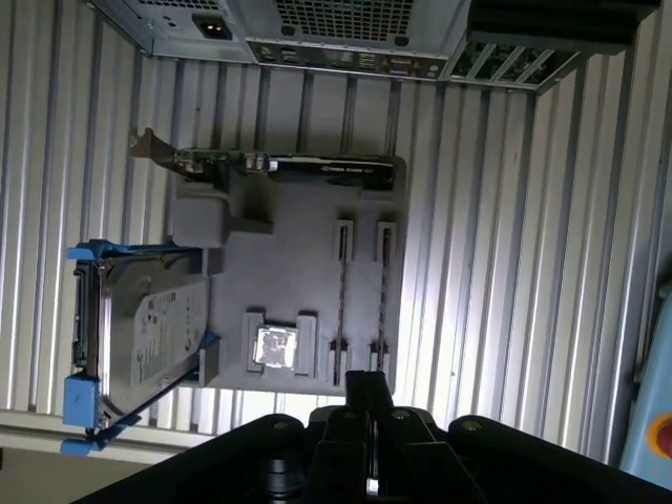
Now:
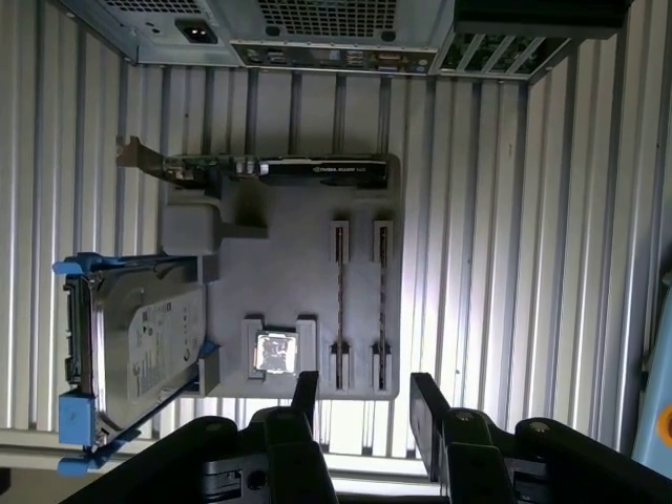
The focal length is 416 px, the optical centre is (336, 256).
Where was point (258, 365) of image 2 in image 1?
[257, 359]
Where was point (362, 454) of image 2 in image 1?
hidden
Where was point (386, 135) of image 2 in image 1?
[394, 138]
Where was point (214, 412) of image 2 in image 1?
[213, 402]
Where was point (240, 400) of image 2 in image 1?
[238, 392]
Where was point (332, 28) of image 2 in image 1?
[346, 31]
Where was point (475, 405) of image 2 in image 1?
[468, 408]
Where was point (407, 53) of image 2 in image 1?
[419, 58]
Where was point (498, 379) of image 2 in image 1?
[492, 383]
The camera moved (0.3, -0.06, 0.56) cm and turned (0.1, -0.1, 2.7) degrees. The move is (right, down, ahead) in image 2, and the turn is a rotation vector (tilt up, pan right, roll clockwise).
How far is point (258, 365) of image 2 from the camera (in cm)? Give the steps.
Match in image 1: (257, 359)
Lens distortion: small
With the camera's turn undone = (257, 359) rotated by (-0.1, 0.1, -2.7) degrees = (263, 363)
Parallax in x = 263 - 258 = 5 px, too small to triangulate
Estimated depth: about 35.8 cm
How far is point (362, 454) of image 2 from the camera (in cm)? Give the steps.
Match in image 1: hidden, so can't triangulate
Estimated depth: about 37.6 cm
